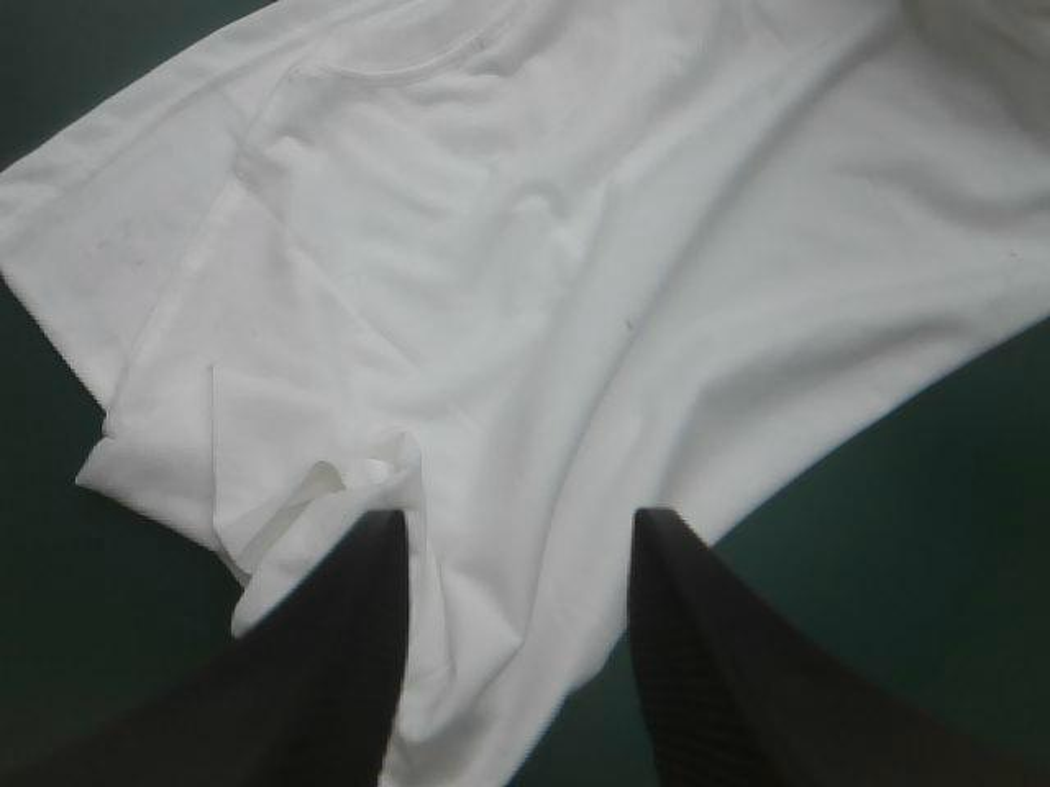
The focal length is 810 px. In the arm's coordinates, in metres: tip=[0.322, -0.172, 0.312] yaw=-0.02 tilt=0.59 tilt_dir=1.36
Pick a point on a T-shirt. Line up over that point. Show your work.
T-shirt: at (542, 248)
Spot straight below the gripper: (459, 542)
Gap right in the picture: about 0.040 m
Gap up in the picture: about 0.134 m
Picture right, in the arm's axes = (cos(yaw), sin(yaw)) = (cos(-0.02), sin(-0.02)) = (1.000, -0.020)
Picture up, in the arm's axes = (-sin(yaw), cos(yaw)) = (0.020, 1.000)
Move = gap right * picture right + gap up * picture up = 0.040 * (1.000, -0.020) + 0.134 * (0.020, 1.000) = (0.043, 0.133) m
Target = tip + move = (0.322, -0.172) + (0.043, 0.133) = (0.365, -0.039) m
Length of the move = sqrt(0.043^2 + 0.133^2) = 0.140 m
Already lined up (within 0.02 m)? 0.140 >= 0.02, so no
